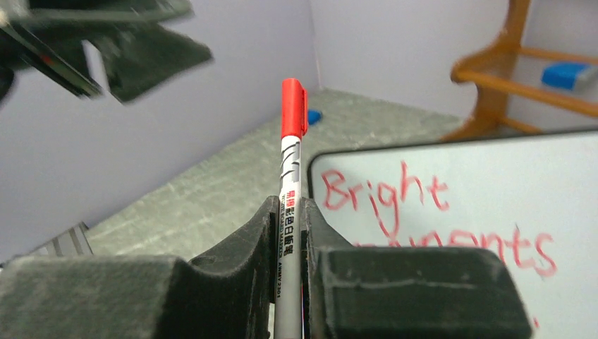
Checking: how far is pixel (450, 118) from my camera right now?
That's 66.8 cm.
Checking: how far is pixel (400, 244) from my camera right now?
That's 29.8 cm.
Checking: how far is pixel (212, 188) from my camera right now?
That's 62.7 cm.
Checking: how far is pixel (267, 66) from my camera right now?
That's 79.5 cm.
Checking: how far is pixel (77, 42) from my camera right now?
That's 17.2 cm.
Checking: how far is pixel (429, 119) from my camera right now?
That's 68.1 cm.
